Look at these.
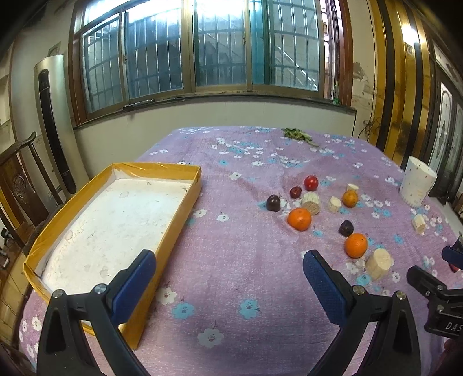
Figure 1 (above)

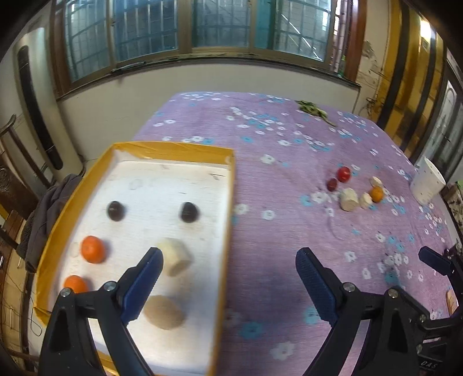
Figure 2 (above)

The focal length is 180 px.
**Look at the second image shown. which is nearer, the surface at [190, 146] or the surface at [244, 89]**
It's the surface at [190, 146].

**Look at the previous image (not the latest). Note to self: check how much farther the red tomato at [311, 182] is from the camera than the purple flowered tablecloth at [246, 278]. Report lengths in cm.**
Close to 12.1 centimetres.

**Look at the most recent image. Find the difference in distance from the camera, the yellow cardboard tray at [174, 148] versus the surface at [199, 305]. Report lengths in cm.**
The yellow cardboard tray at [174, 148] is 11.9 centimetres farther back.

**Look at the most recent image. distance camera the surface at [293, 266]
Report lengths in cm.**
Depth: 19.4 centimetres.

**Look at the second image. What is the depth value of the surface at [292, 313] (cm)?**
Approximately 15.7 centimetres.

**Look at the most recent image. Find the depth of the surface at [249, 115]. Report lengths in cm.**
I'd estimate 45.0 centimetres.

